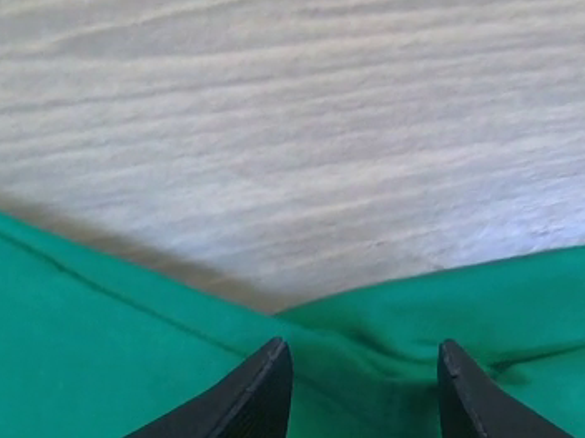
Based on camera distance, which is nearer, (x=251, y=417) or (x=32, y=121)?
(x=251, y=417)

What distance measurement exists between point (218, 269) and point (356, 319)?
0.149 feet

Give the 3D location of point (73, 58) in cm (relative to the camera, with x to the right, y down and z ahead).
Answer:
(-6.5, -4.8, 21.1)

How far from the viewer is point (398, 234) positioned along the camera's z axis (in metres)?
0.200

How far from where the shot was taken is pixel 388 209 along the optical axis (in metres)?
0.201

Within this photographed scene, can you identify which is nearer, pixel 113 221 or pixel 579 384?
pixel 579 384

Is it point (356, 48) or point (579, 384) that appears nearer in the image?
point (579, 384)

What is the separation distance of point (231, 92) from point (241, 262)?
5.2 centimetres

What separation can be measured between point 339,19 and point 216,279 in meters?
0.089

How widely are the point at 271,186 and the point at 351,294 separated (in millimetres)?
41

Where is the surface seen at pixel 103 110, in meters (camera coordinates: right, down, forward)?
(-0.056, -0.032, 0.209)

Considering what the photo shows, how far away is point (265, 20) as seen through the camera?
0.208 meters

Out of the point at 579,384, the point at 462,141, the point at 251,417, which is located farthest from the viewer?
the point at 462,141

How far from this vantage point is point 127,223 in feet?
0.674

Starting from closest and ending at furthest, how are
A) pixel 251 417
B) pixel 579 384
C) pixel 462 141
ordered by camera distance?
pixel 251 417
pixel 579 384
pixel 462 141

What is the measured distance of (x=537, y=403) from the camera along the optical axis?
0.174m

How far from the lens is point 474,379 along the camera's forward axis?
0.111 m

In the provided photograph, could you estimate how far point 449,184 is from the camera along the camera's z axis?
20.0 cm

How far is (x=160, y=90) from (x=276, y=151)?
39 mm

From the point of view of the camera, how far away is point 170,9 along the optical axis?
0.210 metres

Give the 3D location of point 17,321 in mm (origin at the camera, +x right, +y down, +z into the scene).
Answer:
(-75, 29, 189)

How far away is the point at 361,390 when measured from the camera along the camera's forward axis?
0.182 metres

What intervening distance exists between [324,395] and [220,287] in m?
0.046
